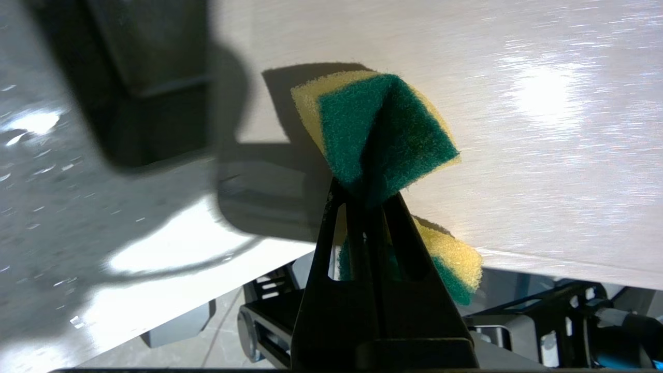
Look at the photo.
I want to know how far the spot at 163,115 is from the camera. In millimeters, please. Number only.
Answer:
198
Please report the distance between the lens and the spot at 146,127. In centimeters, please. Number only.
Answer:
19.1
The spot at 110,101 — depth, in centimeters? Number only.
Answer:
17.9
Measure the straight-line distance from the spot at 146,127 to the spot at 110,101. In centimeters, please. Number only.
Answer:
2.1
